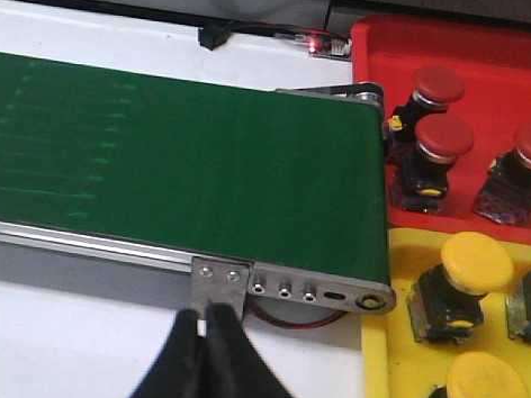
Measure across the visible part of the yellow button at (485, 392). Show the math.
Physical span ≈ 3.7 cm
Endpoints: (447, 392), (528, 392)
Apparent span = 528 - 447 = 81 px
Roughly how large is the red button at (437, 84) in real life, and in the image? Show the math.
Physical span ≈ 3.5 cm
Endpoints: (414, 84), (464, 84)
Apparent span = 464 - 414 = 50 px
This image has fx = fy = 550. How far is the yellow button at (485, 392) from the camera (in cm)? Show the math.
Distance from the camera = focal length * physical span / apparent span = 550 * 3.7 / 81 = 25.1 cm
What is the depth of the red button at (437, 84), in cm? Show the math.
Distance from the camera = focal length * physical span / apparent span = 550 * 3.5 / 50 = 38.5 cm
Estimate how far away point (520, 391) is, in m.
0.259
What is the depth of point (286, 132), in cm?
37.4
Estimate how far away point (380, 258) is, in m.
0.311
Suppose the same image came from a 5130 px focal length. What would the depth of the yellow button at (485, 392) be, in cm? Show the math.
Distance from the camera = focal length * physical span / apparent span = 5130 * 3.7 / 81 = 234.3 cm
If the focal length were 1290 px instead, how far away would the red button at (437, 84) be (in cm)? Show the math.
Distance from the camera = focal length * physical span / apparent span = 1290 * 3.5 / 50 = 90.3 cm
